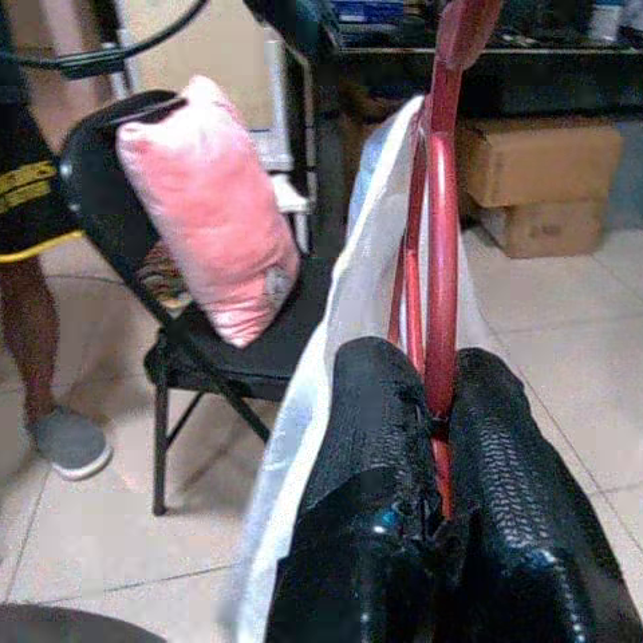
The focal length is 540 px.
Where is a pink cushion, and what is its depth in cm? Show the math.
Location: (196, 173)
Endpoints: (167, 116), (274, 314)
Size in pixels = √((274 - 167)² + (314 - 116)²) = 225 px
Actual size ≈ 33.8 cm
Distance from the camera = focal length · actual size / size in pixels = 540 · 33.8 / 225 = 81.1 cm
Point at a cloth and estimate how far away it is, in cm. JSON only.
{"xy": [8, 201], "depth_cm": 84.9}
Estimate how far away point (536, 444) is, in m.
0.070
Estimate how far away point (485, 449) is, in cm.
6.8
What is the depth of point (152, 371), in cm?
86.9
